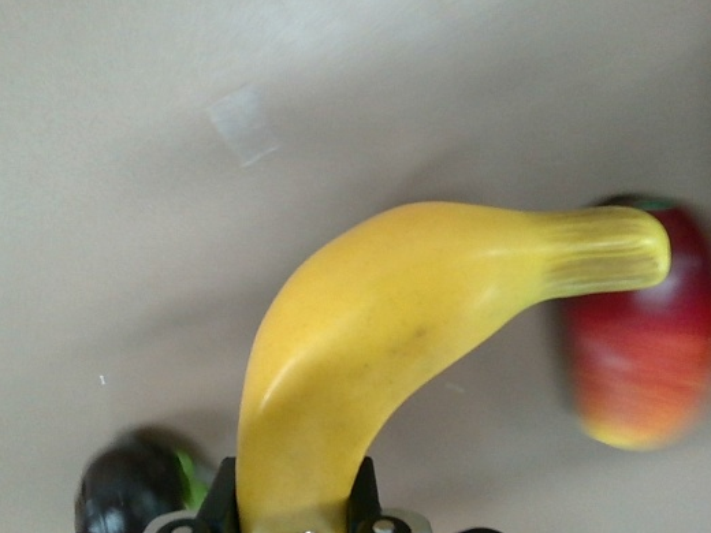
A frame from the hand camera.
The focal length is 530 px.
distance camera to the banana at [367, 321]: 116 mm
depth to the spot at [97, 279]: 264 mm
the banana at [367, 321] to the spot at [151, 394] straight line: 219 mm
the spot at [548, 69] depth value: 229 mm
